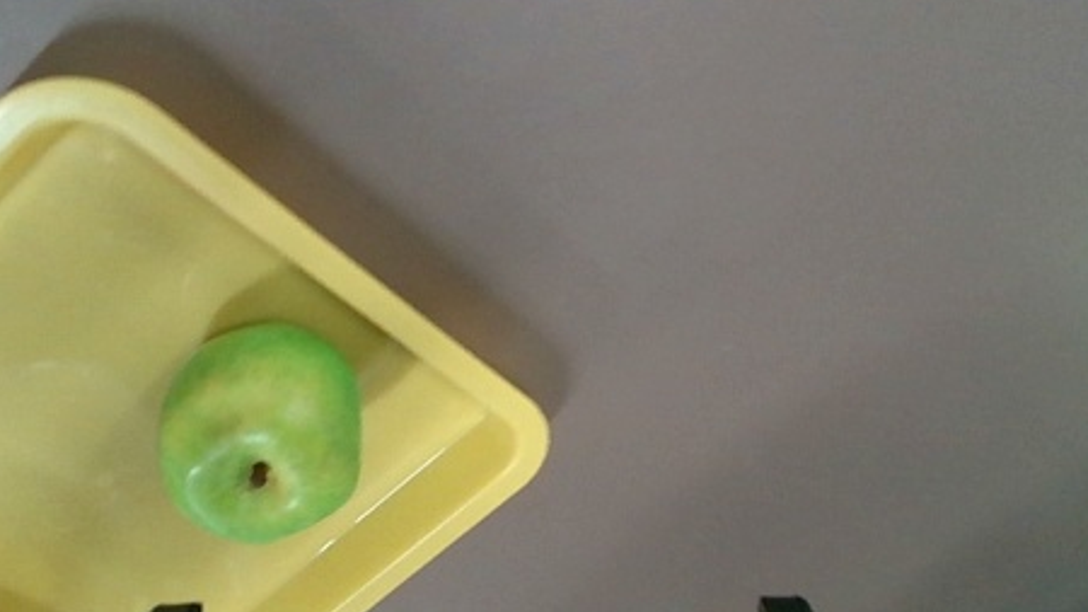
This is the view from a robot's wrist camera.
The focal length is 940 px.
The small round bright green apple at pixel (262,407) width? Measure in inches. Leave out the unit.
2.8
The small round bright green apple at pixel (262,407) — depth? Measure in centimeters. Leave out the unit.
33.5
